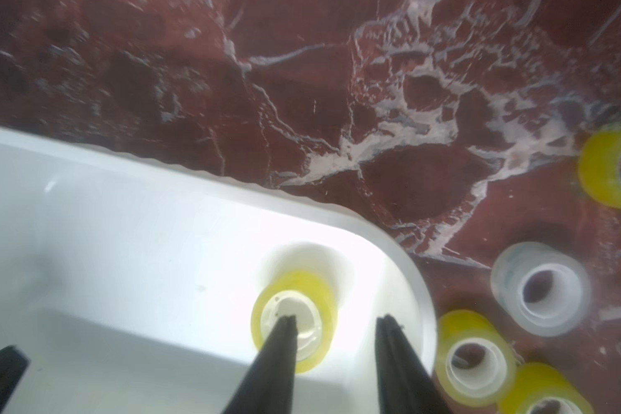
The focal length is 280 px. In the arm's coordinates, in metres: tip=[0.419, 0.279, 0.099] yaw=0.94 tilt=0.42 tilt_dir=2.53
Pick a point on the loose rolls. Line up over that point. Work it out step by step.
Loose rolls: at (541, 288)
Going straight down, the gripper lands at: (338, 252)
Gap right in the image ≈ 0.130 m
Gap up in the image ≈ -0.022 m
Image right, in the arm's axes = (cos(yaw), sin(yaw)) = (cos(0.94), sin(0.94)) = (0.590, 0.808)
Image up, in the arm's axes = (-sin(yaw), cos(yaw)) = (-0.808, 0.590)
Move = gap right × image right + gap up × image up = 0.130 × (0.590, 0.808) + (-0.022) × (-0.808, 0.590) = (0.094, 0.092) m
Goal = tip + move = (0.419, 0.279) + (0.094, 0.092) = (0.513, 0.371) m
Distance to move = √(0.094² + 0.092²) = 0.132 m
Lined up before the move (within 0.02 m)? 0.132 ≥ 0.02, so no
